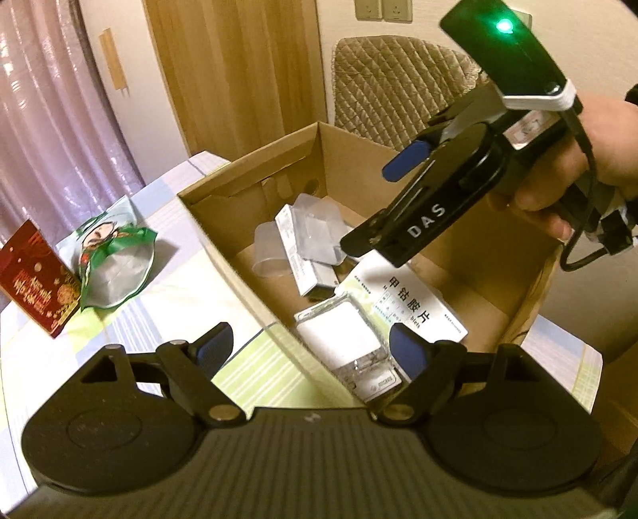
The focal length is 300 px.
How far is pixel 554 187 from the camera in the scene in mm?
112

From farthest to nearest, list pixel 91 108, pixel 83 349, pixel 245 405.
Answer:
pixel 91 108
pixel 83 349
pixel 245 405

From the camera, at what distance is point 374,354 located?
216 mm

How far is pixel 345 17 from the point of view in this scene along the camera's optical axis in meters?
0.61

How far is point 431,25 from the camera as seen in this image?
1.604ft

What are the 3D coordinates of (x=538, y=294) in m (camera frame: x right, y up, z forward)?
(0.157, -0.028, 0.160)

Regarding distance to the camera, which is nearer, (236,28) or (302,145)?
(302,145)

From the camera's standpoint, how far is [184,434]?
1.94 inches

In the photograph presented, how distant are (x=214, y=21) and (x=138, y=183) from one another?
996mm

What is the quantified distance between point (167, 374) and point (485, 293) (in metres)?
0.32

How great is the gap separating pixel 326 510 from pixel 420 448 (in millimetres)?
23

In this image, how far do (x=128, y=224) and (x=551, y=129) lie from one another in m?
0.48

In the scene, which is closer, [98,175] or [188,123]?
[188,123]

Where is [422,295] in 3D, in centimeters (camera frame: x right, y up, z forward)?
(9.3, -3.4, 23.8)

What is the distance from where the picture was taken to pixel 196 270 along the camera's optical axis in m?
0.38

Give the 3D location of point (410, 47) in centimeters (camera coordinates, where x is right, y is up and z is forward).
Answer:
(22.3, 46.9, 52.7)

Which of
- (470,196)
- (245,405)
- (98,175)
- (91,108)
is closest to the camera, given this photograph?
(470,196)

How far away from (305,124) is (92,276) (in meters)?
0.74

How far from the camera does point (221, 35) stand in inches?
19.88

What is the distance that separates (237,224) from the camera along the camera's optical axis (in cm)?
36.1

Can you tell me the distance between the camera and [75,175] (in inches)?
38.29

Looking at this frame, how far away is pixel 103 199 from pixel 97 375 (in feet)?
4.72
